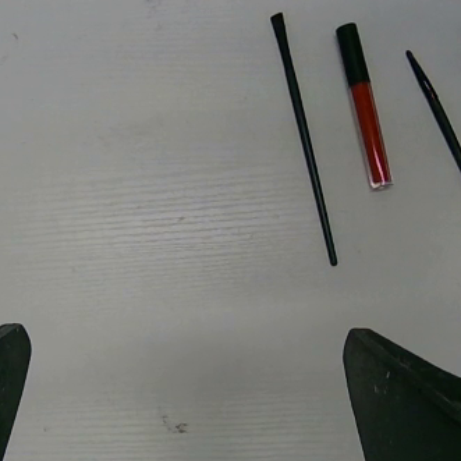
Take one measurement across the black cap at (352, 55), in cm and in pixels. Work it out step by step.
Real size ≈ 3.6 cm
Edge pixels: (345, 26), (359, 82)
Apparent size = √((359 - 345)² + (82 - 26)²) = 58 px
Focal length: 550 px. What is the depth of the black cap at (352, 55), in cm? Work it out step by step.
Distance = focal length × real size / apparent size = 550 × 3.6 / 58 = 34.1 cm
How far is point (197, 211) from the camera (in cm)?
34.0
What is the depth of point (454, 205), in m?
0.339
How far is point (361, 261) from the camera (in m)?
0.338
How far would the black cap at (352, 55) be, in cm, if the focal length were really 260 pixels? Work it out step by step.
Distance = focal length × real size / apparent size = 260 × 3.6 / 58 = 16.1 cm
